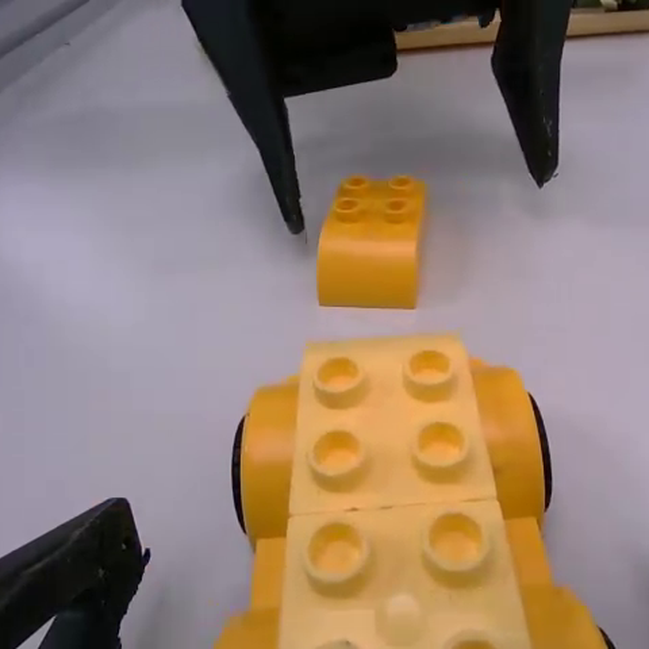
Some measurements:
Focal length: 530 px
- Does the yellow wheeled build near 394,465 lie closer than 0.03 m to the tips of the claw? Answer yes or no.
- yes
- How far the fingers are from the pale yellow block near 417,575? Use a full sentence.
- The pale yellow block near 417,575 lies roughly 24 mm from the fingertips.
